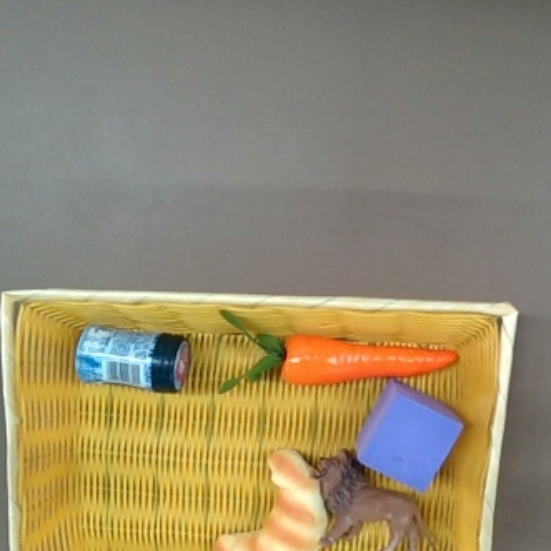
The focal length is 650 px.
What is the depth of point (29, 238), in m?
0.544
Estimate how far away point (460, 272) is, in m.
0.537
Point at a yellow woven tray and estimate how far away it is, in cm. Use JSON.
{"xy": [45, 493], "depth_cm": 53.8}
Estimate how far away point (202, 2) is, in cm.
51.7
